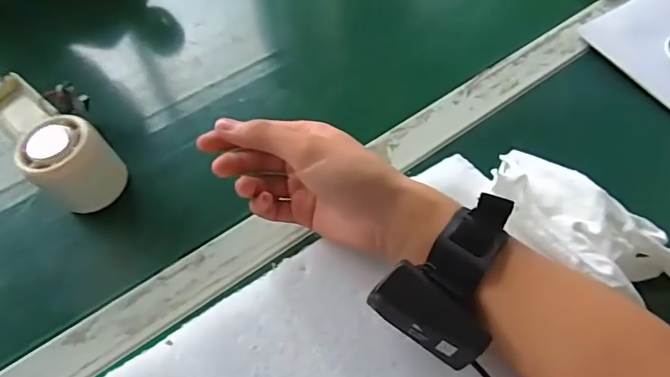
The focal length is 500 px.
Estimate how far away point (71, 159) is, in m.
0.357
